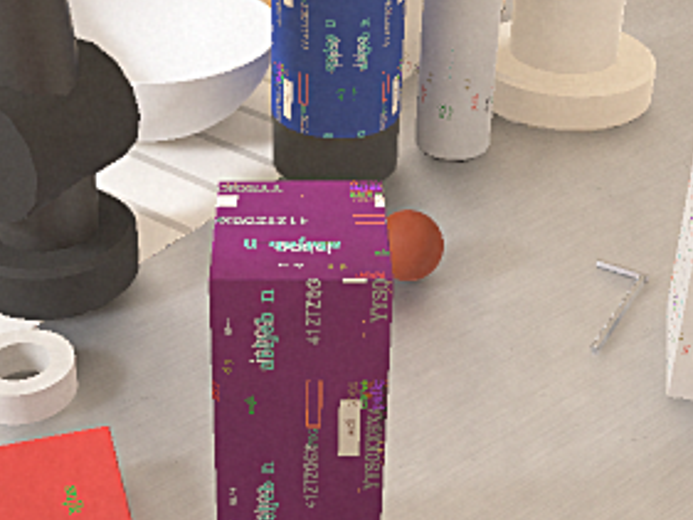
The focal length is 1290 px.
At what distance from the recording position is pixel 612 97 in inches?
36.85

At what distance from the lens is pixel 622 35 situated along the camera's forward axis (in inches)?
39.93

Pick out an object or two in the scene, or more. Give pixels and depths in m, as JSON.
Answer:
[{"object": "bowl", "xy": [178, 45], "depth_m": 0.999}, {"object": "box", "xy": [299, 407], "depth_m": 0.485}]

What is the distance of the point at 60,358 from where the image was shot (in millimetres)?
682

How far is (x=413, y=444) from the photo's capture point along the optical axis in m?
0.661

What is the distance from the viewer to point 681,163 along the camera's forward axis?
2.997 feet

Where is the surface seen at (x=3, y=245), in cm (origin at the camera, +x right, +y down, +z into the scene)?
(-19.5, -0.9, 74.0)

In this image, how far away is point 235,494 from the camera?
0.507 metres

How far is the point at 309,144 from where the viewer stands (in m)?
0.853

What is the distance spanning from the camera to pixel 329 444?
0.495 m
